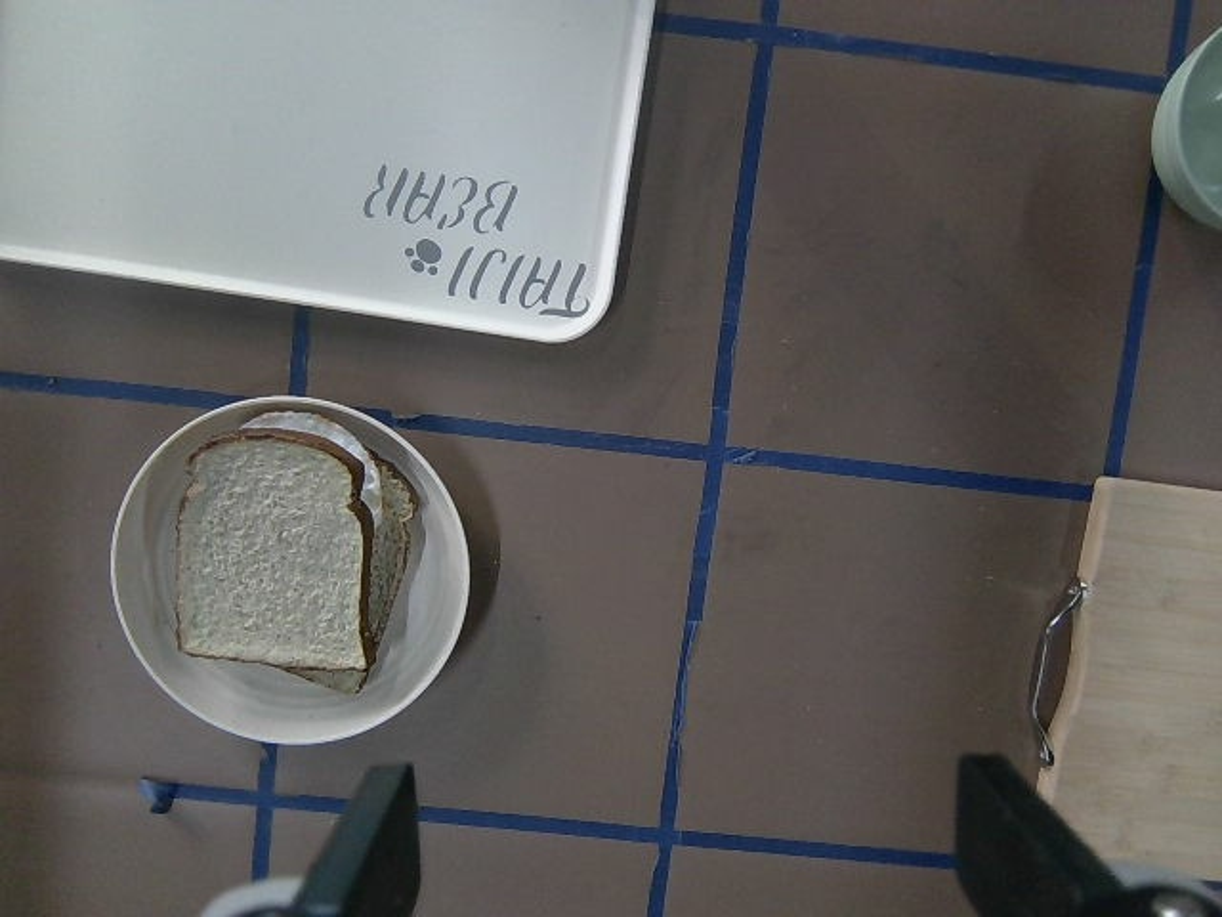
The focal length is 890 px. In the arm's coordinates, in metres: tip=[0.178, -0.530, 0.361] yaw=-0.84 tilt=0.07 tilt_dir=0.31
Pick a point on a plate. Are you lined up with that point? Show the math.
Plate: at (256, 702)
Spot straight below the gripper: (620, 528)
Offset right in the image ≈ -0.213 m
Offset up in the image ≈ -0.095 m
Image right, in the arm's axes = (cos(yaw), sin(yaw)) = (cos(-0.84), sin(-0.84)) = (0.667, -0.745)
Image up, in the arm's axes = (-sin(yaw), cos(yaw)) = (0.745, 0.667)
Move = offset right × image right + offset up × image up = -0.213 × (0.667, -0.745) + (-0.095) × (0.745, 0.667) = (-0.213, 0.095) m
Target = tip + move = (0.178, -0.530) + (-0.213, 0.095) = (-0.035, -0.435) m
Length of the move = √((-0.213)² + 0.095²) = 0.233 m
Lined up (within 0.02 m)? 0.233 ≥ 0.02, so no
